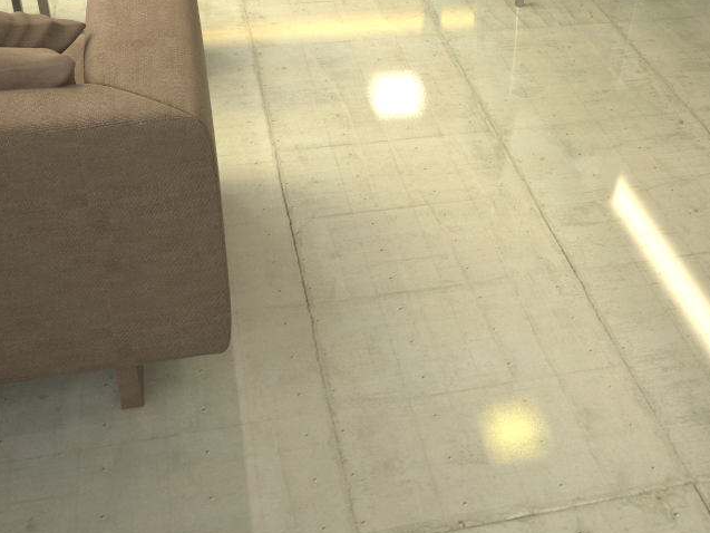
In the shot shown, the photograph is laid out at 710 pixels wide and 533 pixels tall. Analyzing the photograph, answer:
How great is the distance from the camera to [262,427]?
5.99ft

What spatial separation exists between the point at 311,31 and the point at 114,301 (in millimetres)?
1612

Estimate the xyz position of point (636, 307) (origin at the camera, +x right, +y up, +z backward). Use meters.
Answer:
(0.60, -0.09, -2.06)

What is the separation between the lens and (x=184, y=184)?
5.05 feet

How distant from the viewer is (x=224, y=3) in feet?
10.5

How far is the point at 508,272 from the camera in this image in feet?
7.05

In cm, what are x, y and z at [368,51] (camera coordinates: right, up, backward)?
(4, 65, -294)

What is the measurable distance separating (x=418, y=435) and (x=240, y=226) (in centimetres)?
72

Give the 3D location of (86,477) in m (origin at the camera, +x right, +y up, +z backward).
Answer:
(-0.45, -0.35, -1.75)

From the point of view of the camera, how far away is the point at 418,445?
5.87ft

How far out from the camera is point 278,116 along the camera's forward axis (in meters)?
2.65

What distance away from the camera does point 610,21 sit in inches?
123

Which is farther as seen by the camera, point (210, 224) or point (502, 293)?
point (502, 293)

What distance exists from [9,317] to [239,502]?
0.48 meters

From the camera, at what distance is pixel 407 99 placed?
107 inches

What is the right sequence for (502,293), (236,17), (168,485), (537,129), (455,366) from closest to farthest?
(168,485) → (455,366) → (502,293) → (537,129) → (236,17)

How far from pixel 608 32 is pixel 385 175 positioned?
109 cm

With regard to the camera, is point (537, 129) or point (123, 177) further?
point (537, 129)

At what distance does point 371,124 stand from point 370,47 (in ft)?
1.46

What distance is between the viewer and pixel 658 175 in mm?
2434

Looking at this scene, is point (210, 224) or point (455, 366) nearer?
point (210, 224)

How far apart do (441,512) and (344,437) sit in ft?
0.75

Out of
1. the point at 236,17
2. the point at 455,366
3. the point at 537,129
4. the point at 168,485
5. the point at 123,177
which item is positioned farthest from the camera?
the point at 236,17
